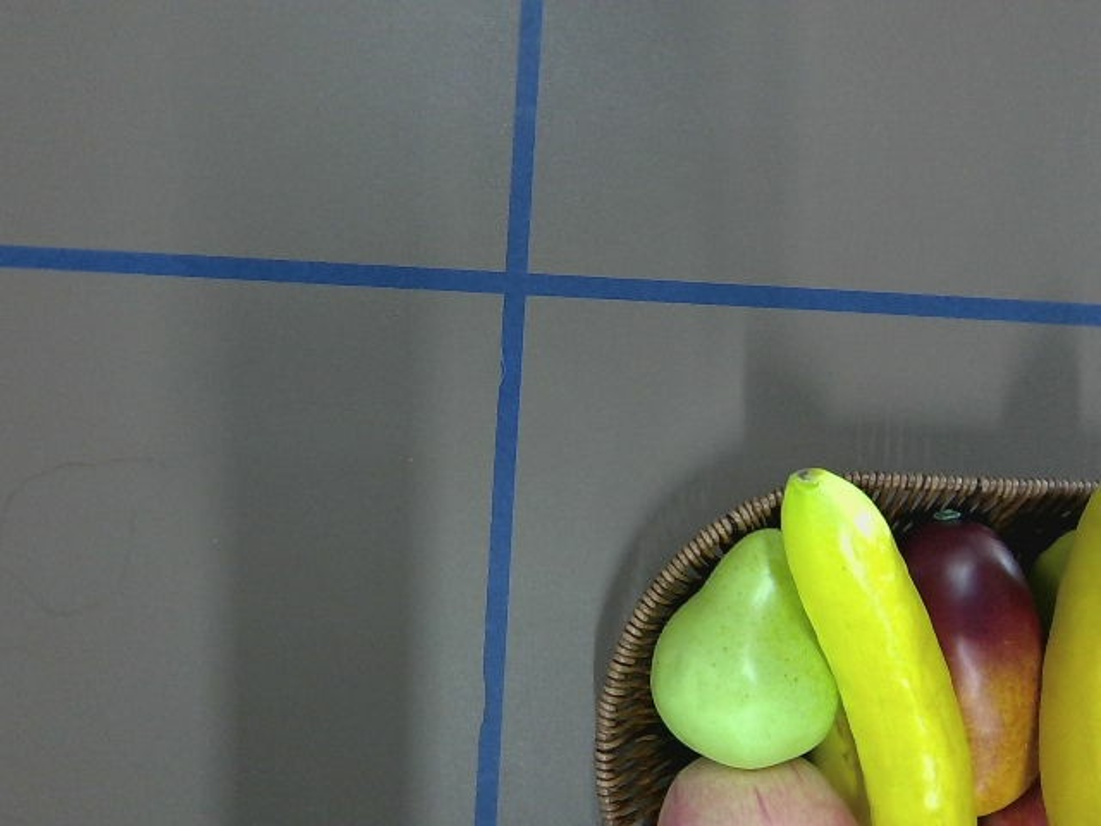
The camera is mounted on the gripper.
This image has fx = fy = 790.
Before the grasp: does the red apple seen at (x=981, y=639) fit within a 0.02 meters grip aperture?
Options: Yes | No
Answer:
No
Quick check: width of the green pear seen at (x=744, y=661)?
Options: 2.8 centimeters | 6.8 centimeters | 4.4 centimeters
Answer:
6.8 centimeters
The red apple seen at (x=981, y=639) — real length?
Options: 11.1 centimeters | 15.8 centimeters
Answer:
11.1 centimeters
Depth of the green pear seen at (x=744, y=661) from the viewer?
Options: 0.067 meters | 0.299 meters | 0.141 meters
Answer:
0.299 meters
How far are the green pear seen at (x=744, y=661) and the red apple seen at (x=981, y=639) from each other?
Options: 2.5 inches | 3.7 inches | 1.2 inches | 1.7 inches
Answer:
3.7 inches
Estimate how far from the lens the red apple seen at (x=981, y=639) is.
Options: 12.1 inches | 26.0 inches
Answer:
12.1 inches
